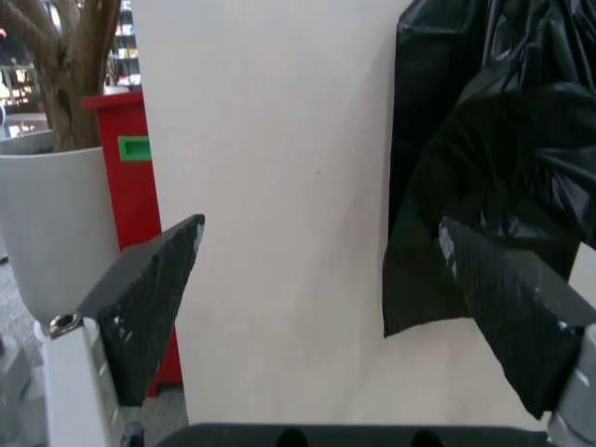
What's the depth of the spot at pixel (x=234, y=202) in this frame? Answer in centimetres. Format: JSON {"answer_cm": 51.3}
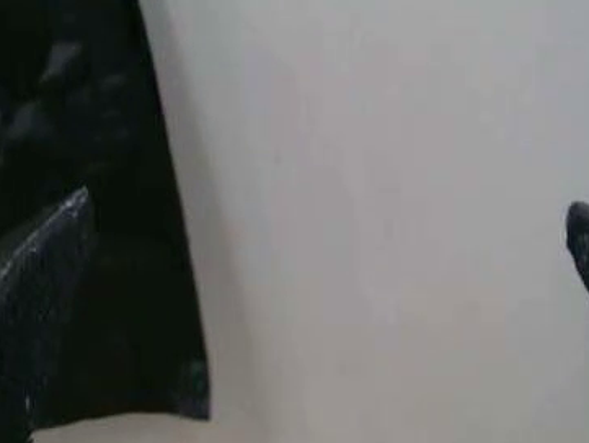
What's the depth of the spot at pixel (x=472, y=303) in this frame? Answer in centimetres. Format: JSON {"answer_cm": 54.6}
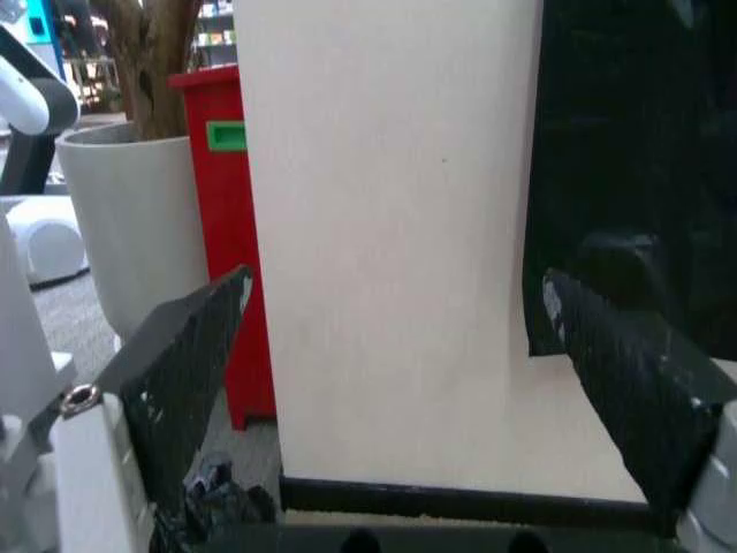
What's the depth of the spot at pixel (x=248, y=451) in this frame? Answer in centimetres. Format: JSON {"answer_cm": 81.1}
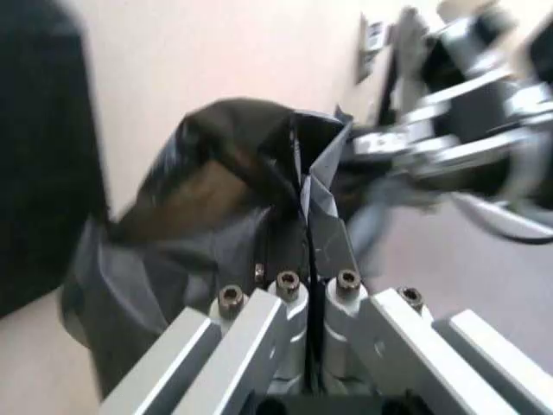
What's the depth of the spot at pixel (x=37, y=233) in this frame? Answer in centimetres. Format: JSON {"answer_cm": 29.1}
